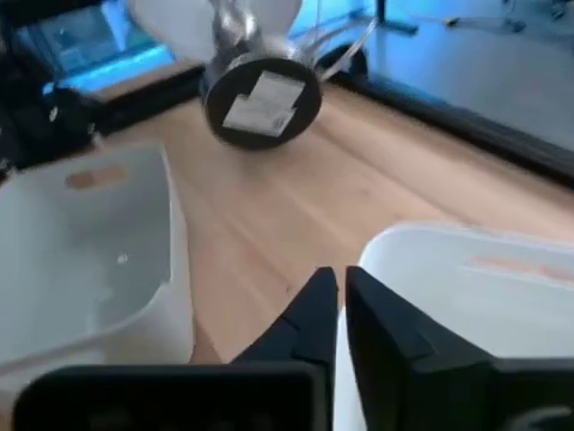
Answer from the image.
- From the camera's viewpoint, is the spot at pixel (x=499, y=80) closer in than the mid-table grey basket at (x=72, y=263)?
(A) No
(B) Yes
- (A) No
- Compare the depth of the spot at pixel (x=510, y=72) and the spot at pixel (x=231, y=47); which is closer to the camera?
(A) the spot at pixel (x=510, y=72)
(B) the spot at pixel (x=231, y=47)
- (B) the spot at pixel (x=231, y=47)
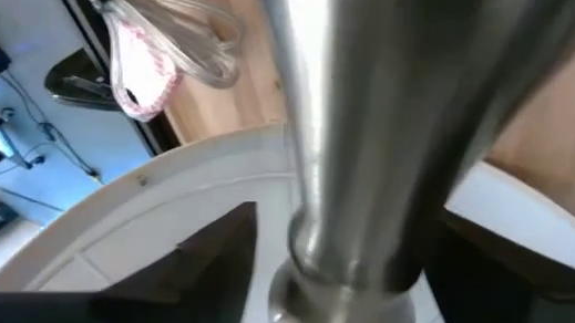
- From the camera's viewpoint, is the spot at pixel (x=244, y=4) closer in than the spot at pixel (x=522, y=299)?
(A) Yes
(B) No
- (B) No
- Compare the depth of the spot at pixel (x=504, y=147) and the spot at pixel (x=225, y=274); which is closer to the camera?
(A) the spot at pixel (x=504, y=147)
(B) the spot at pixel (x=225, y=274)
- (B) the spot at pixel (x=225, y=274)
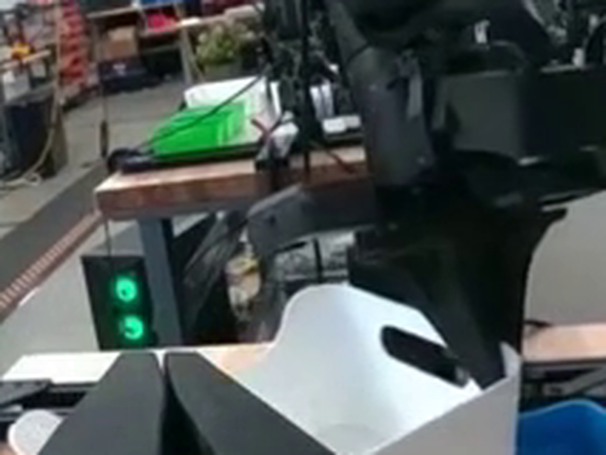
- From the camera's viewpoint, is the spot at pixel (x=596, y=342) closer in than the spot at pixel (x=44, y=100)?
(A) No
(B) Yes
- (B) Yes
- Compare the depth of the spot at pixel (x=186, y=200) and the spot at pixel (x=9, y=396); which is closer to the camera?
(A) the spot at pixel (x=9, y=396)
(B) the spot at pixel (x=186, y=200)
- (A) the spot at pixel (x=9, y=396)
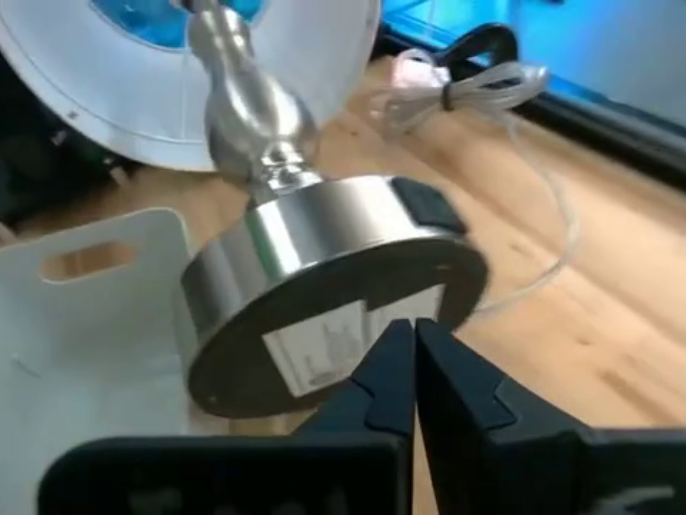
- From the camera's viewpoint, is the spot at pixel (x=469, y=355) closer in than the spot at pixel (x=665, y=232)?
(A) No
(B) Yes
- (B) Yes
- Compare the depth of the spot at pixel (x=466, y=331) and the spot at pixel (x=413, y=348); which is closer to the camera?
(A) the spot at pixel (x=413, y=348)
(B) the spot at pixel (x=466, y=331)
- (A) the spot at pixel (x=413, y=348)
